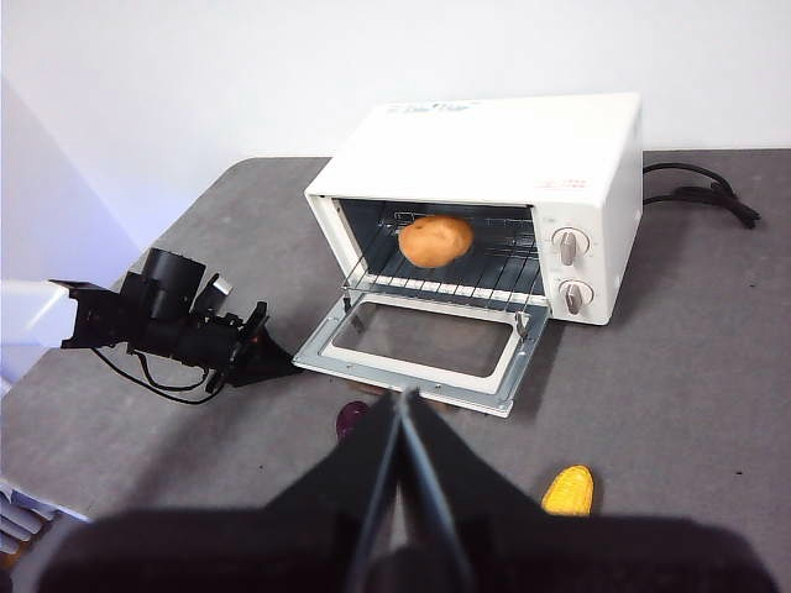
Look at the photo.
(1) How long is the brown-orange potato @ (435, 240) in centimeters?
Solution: 9.1 cm.
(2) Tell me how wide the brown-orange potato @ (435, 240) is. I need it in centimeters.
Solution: 6.4 cm.
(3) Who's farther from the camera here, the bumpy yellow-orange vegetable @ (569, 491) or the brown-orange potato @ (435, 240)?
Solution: The brown-orange potato.
